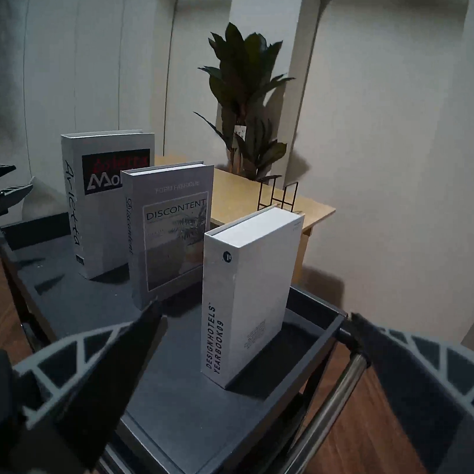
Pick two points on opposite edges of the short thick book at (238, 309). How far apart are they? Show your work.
Real span ≈ 24.0 cm
Edge pixels: (223, 387), (257, 211)
Apparent span = √((257 − 223)² + (387 − 211)²) = 179 px
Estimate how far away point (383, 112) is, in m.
1.413
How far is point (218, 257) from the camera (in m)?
0.304
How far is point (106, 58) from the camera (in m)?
2.123
